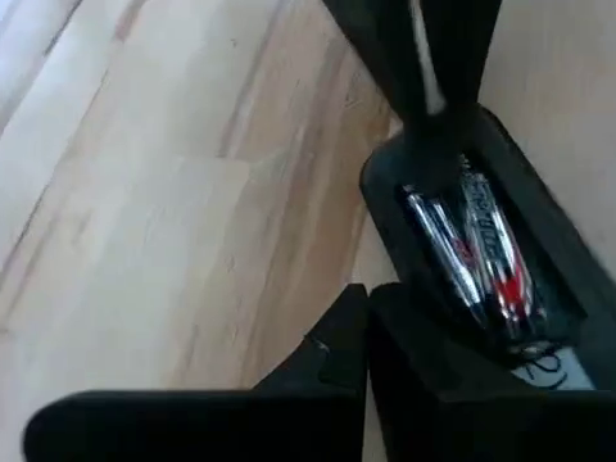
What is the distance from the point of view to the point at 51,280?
156mm

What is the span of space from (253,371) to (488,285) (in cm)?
6.9

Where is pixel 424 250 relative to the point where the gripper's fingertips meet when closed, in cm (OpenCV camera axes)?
(1.3, -1.3, -0.7)

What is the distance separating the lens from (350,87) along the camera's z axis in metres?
0.150

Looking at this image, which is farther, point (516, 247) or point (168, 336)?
point (168, 336)

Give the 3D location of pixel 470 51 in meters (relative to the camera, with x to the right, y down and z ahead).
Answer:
(0.047, -0.051, 0.116)

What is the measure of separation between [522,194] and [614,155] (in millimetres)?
38

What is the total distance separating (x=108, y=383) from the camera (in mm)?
133

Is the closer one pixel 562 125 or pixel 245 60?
pixel 562 125

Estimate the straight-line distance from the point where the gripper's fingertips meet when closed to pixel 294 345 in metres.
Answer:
0.026

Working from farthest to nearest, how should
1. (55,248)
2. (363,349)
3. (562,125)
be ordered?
(55,248), (562,125), (363,349)

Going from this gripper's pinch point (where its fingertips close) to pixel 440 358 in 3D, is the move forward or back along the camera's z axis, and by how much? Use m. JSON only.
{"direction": "back", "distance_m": 0.044}

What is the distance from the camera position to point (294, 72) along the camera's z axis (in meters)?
0.161

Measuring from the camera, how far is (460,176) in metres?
0.105

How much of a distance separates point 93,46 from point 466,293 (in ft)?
0.693

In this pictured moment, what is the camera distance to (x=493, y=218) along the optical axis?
9.7 centimetres

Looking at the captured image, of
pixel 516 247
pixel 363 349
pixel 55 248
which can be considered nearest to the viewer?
pixel 363 349

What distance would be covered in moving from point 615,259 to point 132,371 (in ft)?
0.462

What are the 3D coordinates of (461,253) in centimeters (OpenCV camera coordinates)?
(3.6, 0.5, 9.7)

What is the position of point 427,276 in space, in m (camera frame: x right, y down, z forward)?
(0.029, 0.011, 0.100)

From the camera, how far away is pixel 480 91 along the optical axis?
133 mm

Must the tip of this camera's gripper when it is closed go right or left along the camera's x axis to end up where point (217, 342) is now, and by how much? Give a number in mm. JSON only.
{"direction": "left", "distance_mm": 43}

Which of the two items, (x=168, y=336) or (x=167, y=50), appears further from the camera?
(x=167, y=50)

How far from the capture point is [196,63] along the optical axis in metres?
0.180

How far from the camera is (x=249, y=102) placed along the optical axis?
0.532 feet

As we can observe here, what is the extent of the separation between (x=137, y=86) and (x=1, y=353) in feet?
0.385

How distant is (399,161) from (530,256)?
42mm
